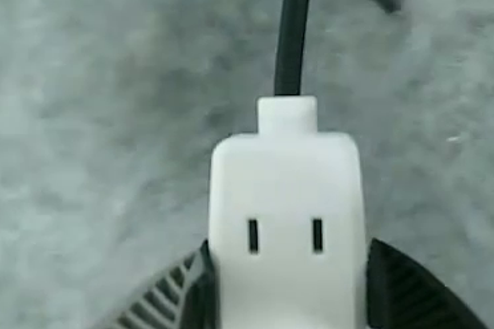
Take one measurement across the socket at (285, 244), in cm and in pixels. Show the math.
True size ~ 3.2 cm
Opposite edges: (209, 244), (368, 244)
Size in the image = 368 - 209 = 159 px
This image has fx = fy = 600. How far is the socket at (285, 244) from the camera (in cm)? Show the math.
Distance from the camera = focal length * true size / size in the image = 600 * 3.2 / 159 = 12.1 cm
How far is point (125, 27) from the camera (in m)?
0.174
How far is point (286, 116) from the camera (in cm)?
12.0
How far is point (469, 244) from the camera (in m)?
0.163
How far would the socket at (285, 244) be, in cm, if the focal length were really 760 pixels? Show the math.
Distance from the camera = focal length * true size / size in the image = 760 * 3.2 / 159 = 15.3 cm
